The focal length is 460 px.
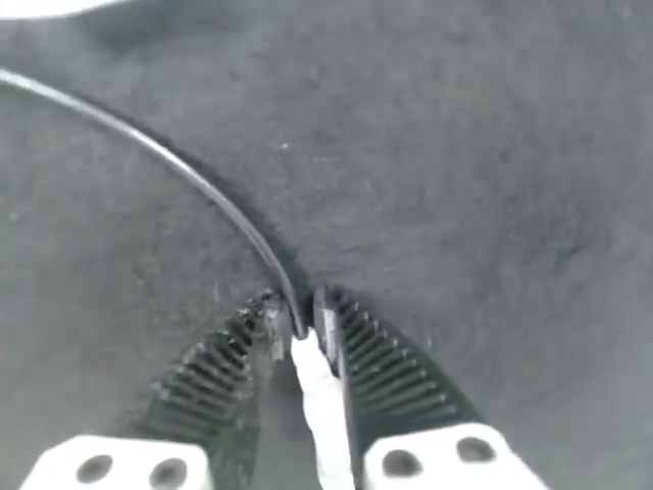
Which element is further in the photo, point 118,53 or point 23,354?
point 23,354

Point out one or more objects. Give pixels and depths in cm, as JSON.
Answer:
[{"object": "black cloth", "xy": [490, 153], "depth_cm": 10.8}]

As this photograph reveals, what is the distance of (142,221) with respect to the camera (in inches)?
4.23

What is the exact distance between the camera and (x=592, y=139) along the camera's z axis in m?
0.11

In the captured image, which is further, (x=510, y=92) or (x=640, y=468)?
(x=640, y=468)

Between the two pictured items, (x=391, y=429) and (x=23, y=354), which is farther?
(x=23, y=354)

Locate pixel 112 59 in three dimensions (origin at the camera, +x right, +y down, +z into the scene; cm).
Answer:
(-4.1, -3.5, 9.2)

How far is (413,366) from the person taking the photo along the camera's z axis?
9.6cm

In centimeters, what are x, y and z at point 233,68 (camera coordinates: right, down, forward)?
(-1.8, -3.4, 9.5)

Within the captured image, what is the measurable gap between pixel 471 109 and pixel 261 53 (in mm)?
47

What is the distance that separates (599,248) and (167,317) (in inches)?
4.46

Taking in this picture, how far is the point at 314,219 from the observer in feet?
0.36

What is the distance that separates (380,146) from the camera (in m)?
0.10

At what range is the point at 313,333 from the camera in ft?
0.40

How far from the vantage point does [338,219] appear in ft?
0.37

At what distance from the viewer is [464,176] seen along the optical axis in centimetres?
11.0

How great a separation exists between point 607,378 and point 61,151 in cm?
16.1

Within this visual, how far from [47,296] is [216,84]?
2.63 inches
